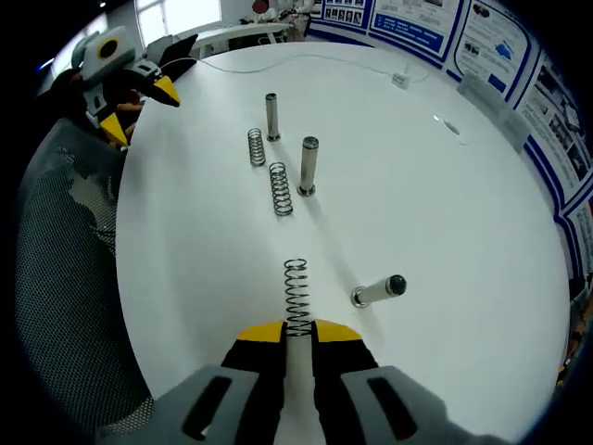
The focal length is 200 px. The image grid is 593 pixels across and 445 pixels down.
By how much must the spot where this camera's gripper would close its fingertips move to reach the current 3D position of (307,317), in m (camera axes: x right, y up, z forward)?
(0.001, -0.004, 0.009)

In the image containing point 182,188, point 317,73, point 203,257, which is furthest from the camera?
point 317,73

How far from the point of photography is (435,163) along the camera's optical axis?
21.9cm

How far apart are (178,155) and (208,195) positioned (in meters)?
0.092

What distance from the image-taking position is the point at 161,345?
0.112m

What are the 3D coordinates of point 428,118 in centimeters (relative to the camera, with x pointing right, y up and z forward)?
(25.8, 22.2, 28.3)

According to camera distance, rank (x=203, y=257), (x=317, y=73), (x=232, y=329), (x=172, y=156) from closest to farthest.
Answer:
1. (x=232, y=329)
2. (x=203, y=257)
3. (x=172, y=156)
4. (x=317, y=73)

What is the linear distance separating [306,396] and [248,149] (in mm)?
245

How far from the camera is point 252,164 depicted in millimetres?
193

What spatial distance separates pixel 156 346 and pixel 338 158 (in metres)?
0.262

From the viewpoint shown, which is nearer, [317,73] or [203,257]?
[203,257]

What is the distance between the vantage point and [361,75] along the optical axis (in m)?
0.347

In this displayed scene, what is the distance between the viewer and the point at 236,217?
0.166m

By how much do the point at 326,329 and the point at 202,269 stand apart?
0.360 feet

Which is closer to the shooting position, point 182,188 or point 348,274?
point 348,274

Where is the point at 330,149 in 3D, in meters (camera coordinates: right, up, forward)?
(0.035, 0.090, 0.209)

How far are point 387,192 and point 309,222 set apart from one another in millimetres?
91

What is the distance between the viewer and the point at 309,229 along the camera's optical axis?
165 mm

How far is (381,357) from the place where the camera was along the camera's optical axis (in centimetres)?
12.0

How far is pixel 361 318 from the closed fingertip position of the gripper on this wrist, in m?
0.045

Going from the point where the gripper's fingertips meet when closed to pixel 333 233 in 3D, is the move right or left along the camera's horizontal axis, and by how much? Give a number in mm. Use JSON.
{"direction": "right", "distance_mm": 24}

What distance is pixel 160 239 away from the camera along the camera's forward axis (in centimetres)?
15.3

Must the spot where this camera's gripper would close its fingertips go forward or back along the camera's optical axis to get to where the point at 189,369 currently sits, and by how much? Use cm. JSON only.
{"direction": "back", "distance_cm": 1.8}

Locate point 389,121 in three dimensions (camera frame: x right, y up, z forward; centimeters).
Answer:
(14.1, 16.8, 25.1)

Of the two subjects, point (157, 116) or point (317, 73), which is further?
point (317, 73)

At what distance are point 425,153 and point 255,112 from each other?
0.253 metres

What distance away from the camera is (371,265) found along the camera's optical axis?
0.153 meters
